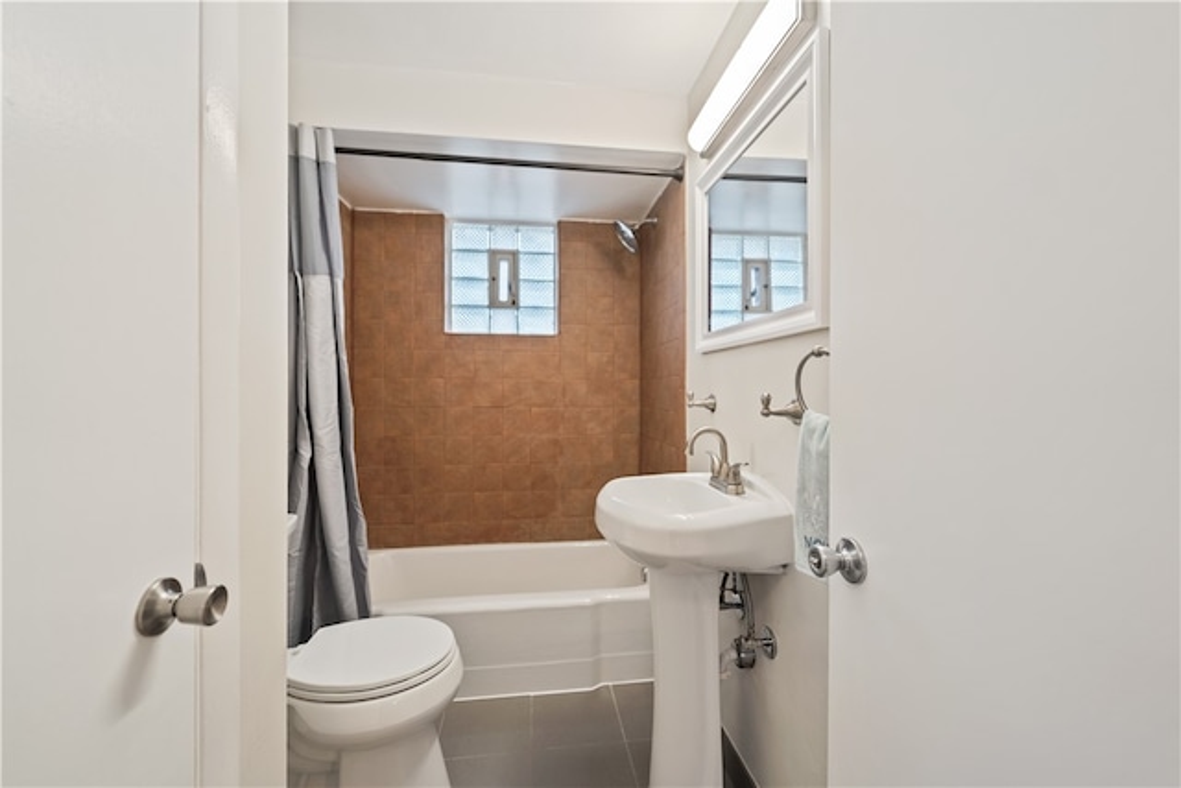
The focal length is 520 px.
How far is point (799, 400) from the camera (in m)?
1.174
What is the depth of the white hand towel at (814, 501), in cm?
100.6
